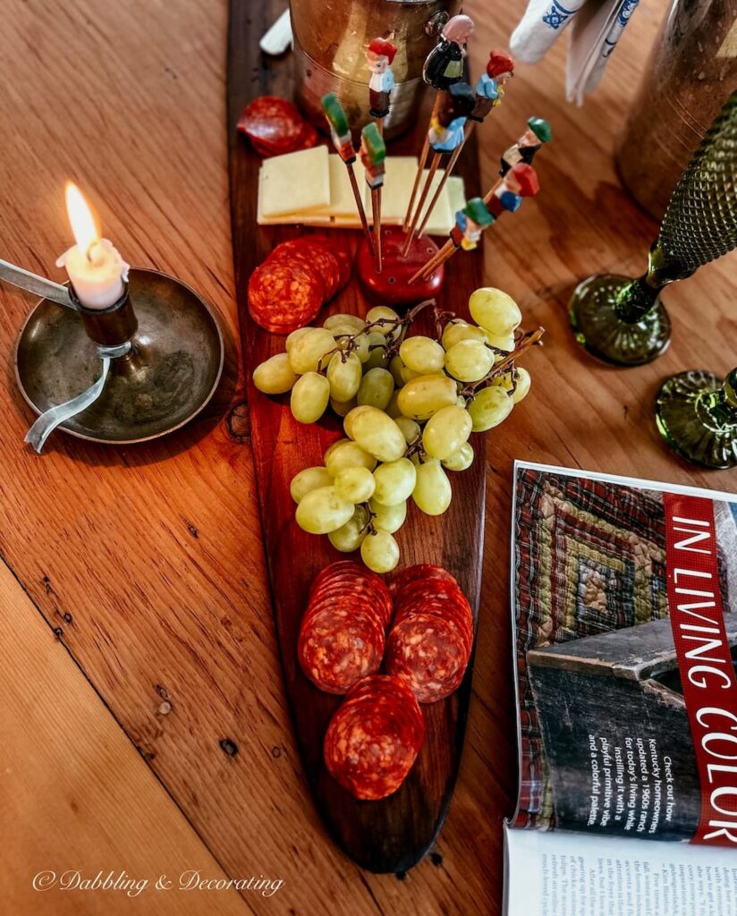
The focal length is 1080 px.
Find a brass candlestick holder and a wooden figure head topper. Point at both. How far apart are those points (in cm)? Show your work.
Brass candlestick holder: pixel (117, 359), depth ≈ 61.2 cm
Wooden figure head topper: pixel (380, 76), depth ≈ 54.4 cm
Difference in the image plane ≈ 20.2 cm
Depth difference = 61.2 - 54.4 = 6.8 cm
Distance = √(difference in the image plane² + depth difference²) = √(20.2² + 6.8²) = 21.3 cm
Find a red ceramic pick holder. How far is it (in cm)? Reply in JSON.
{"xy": [398, 269], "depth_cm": 64.8}
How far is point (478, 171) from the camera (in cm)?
72.8
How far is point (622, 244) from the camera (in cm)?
73.4
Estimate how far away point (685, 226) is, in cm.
59.5
